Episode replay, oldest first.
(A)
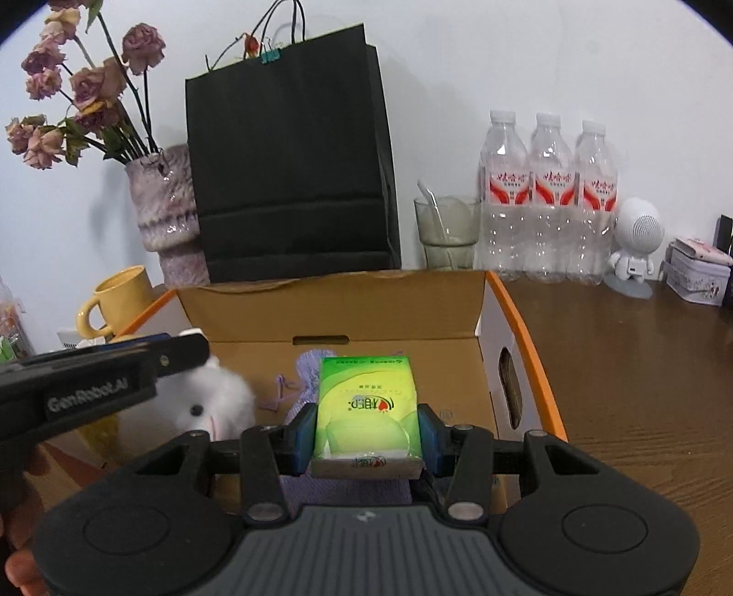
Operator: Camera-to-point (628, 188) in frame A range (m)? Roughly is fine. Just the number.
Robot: 0.35
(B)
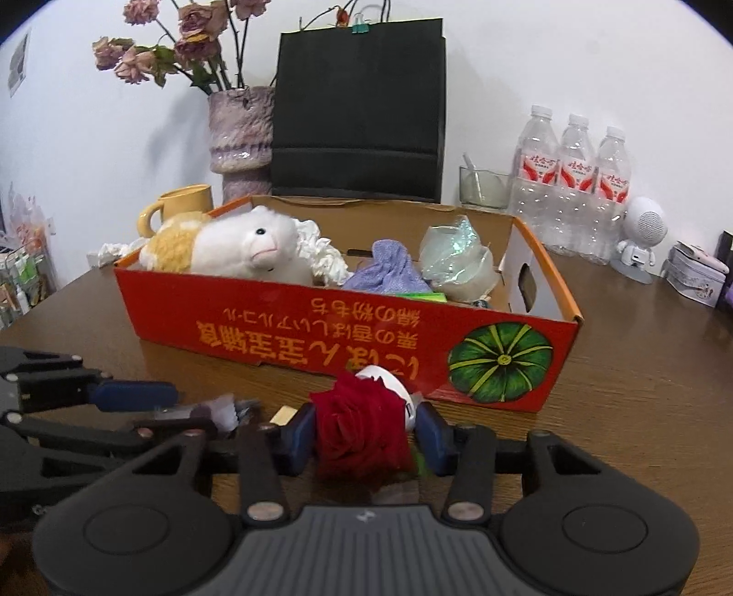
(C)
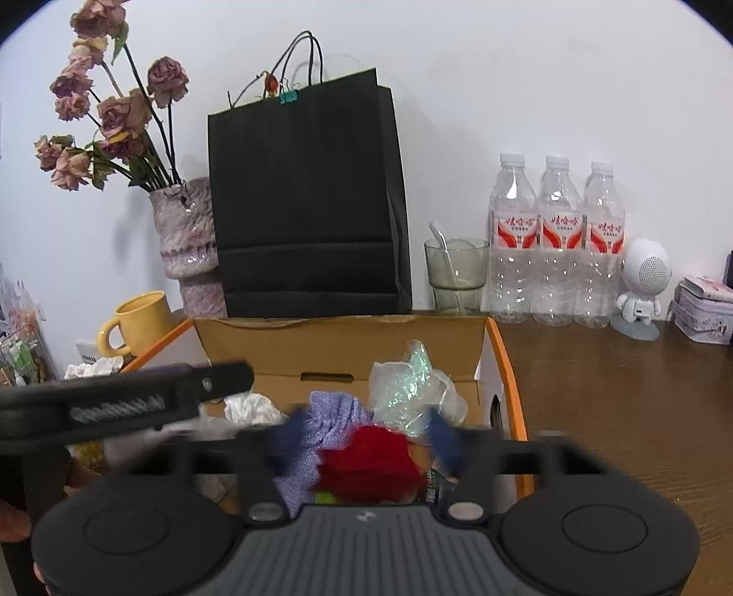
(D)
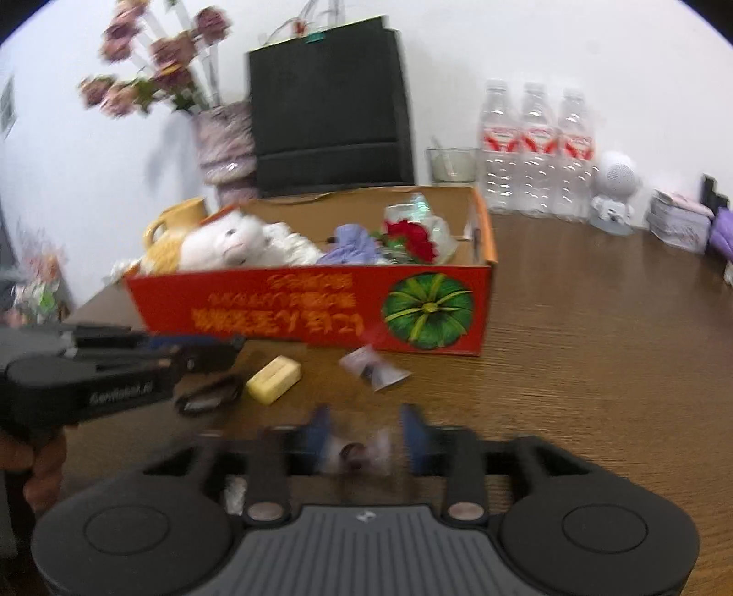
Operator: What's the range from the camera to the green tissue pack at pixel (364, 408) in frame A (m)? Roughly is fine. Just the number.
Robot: 0.13
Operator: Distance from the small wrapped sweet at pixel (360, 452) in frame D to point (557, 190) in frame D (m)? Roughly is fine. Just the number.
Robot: 0.51
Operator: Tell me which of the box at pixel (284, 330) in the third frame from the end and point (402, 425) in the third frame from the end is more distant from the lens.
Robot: box at pixel (284, 330) in the third frame from the end
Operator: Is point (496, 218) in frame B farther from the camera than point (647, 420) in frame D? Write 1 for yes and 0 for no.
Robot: 1
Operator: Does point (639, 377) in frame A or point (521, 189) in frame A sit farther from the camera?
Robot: point (521, 189) in frame A
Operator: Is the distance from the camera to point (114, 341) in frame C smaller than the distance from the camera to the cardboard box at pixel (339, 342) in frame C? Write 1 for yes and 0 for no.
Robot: 0
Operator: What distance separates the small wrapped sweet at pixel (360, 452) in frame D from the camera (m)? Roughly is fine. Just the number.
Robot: 0.17
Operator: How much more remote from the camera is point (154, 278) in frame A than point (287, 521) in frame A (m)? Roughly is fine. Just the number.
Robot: 0.55
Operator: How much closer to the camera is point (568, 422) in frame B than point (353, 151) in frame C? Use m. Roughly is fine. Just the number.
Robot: 0.15
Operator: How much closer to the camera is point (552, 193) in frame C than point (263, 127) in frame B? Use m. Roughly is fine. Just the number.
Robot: 0.11
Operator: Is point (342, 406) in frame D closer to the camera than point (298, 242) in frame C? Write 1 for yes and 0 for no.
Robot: 1
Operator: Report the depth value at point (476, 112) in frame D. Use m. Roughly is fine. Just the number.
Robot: 0.46
